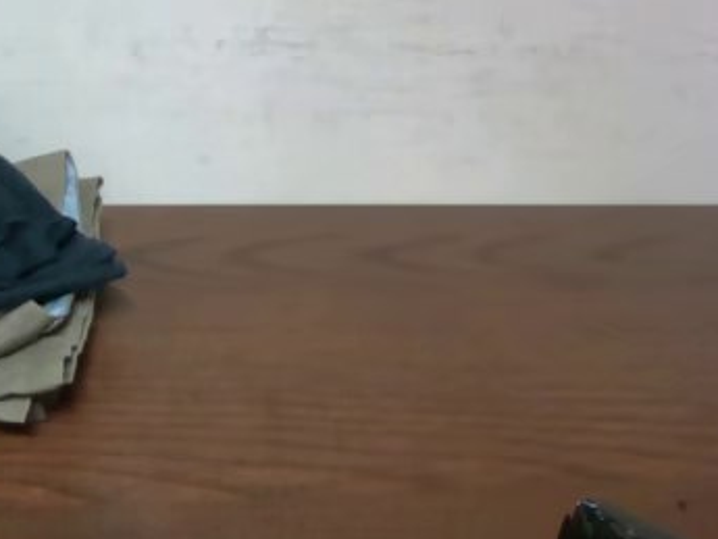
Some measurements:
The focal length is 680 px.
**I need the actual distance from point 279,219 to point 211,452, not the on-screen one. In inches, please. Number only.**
11.5

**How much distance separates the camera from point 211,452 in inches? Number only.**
13.3

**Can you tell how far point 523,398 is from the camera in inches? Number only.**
16.4

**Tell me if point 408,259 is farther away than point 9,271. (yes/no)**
yes

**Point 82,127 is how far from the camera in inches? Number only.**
21.7

